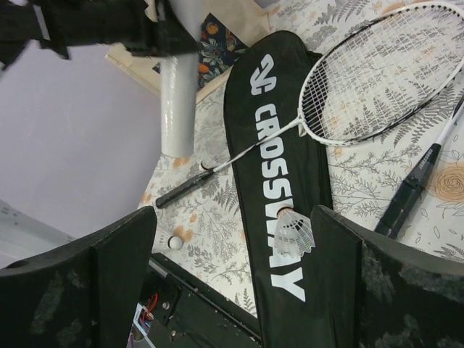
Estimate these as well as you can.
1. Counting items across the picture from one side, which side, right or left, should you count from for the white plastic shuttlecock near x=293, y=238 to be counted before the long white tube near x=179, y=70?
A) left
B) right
B)
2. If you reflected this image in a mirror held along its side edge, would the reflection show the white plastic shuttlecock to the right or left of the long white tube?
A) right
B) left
B)
